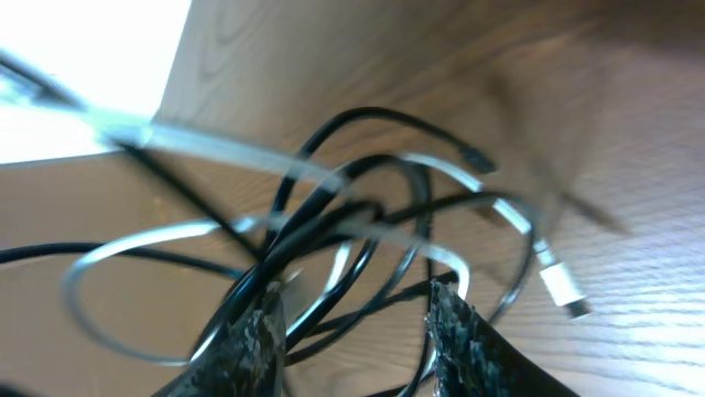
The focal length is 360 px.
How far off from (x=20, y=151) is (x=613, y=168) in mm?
1037

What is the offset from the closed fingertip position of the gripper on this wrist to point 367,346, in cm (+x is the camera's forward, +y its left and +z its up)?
(25.0, -1.8, -11.0)

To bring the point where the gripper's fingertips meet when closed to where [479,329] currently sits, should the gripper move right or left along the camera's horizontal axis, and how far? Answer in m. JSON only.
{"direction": "right", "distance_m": 0.026}

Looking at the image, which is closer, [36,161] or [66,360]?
[66,360]

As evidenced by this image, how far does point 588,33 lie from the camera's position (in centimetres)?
16.3

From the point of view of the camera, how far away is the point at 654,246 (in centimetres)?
16.0

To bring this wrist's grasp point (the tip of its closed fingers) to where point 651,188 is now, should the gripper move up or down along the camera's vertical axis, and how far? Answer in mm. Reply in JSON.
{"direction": "up", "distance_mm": 39}

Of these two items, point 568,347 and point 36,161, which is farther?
point 36,161

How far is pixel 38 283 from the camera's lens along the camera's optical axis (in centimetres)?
75.0

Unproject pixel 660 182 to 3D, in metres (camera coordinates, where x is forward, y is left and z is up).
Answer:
(0.155, -0.136, 0.006)

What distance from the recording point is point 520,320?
0.217m

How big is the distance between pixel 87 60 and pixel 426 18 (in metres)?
0.593

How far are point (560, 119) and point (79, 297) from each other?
964mm

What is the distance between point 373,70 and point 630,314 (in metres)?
0.216

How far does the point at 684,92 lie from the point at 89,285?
1.006 meters

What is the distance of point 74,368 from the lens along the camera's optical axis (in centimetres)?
73.7

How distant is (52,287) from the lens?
761 mm

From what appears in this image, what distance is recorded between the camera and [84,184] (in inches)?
33.83

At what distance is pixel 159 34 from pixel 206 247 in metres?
0.370

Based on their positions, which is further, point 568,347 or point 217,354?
point 568,347

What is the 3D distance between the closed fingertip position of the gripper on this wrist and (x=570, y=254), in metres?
0.151

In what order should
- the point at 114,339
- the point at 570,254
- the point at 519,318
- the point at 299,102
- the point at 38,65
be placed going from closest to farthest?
the point at 570,254
the point at 519,318
the point at 299,102
the point at 38,65
the point at 114,339

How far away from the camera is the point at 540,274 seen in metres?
0.203

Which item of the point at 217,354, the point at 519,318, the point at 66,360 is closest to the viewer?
the point at 217,354

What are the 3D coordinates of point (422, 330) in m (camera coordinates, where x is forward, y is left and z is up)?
(0.283, -0.058, -0.106)

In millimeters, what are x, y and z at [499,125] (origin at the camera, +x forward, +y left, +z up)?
(204, -86, 41)

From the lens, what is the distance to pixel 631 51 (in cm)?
15.3
